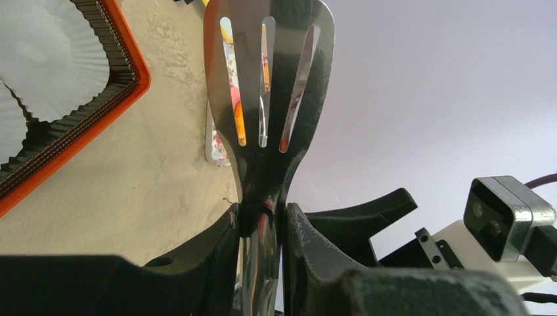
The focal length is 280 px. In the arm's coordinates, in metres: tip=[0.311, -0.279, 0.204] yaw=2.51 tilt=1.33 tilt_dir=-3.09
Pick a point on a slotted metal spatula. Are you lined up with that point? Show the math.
Slotted metal spatula: pixel (283, 97)
Where the gripper would land if lowered vertically: (17, 179)
Error right in the image: about -0.022 m (measured parallel to the ground, though from here the point appears right of the landing spot)
Error up in the image: about 0.056 m
Image right, in the arm's axes = (cos(yaw), sin(yaw)) = (cos(2.51), sin(2.51)) = (-0.807, 0.590)
Image up, in the arm's axes = (-sin(yaw), cos(yaw)) = (-0.590, -0.807)
Move = error right * image right + error up * image up = -0.022 * (-0.807, 0.590) + 0.056 * (-0.590, -0.807) = (-0.015, -0.058) m
Target = tip + move = (0.311, -0.279) + (-0.015, -0.058) = (0.296, -0.337) m
Length of the move = sqrt((-0.015)^2 + (-0.058)^2) = 0.060 m
Lined up (within 0.02 m)? 0.060 >= 0.02, so no
